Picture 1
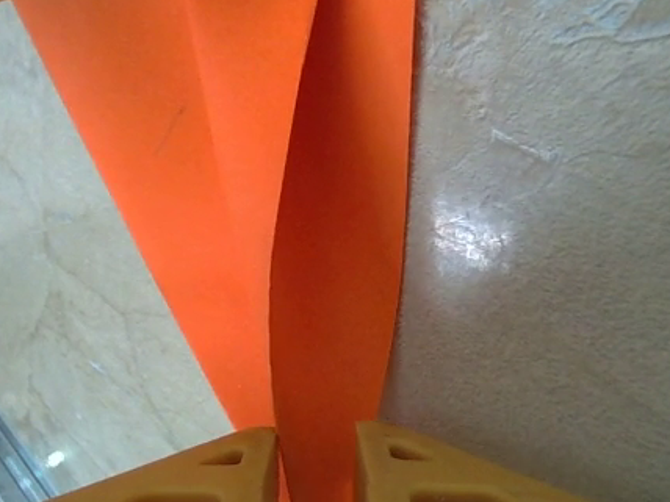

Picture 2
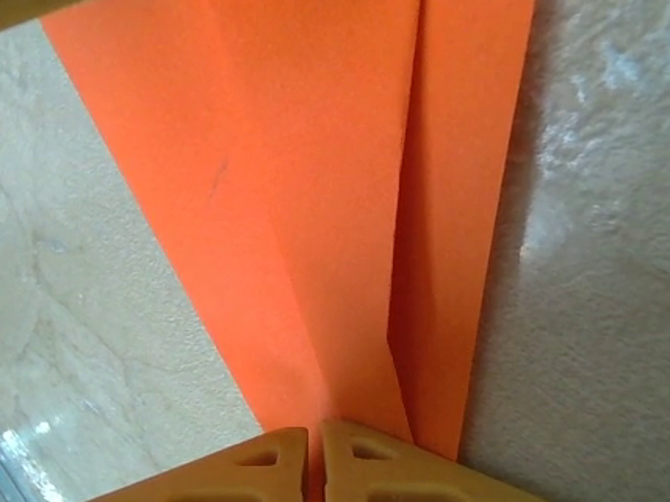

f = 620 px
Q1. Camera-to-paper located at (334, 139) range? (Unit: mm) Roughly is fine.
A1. 75 millimetres.

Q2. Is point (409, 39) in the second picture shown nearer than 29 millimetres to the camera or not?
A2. No.

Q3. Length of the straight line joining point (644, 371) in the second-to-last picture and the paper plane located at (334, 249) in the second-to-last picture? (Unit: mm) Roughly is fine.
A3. 44 millimetres.

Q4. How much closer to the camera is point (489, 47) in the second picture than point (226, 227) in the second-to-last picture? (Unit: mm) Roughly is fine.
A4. 60 millimetres.

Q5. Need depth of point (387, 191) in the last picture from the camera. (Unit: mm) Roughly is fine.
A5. 72 millimetres.

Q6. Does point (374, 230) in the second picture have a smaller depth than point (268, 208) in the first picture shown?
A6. Yes.

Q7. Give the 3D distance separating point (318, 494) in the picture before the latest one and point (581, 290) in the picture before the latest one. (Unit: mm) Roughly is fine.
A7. 54 millimetres.

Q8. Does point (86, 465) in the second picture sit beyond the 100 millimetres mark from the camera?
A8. Yes.

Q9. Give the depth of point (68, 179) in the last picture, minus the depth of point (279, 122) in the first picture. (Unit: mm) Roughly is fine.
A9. 44 millimetres.

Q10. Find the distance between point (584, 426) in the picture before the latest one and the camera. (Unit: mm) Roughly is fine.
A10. 78 millimetres.

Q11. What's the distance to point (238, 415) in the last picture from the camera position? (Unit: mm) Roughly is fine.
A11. 115 millimetres.

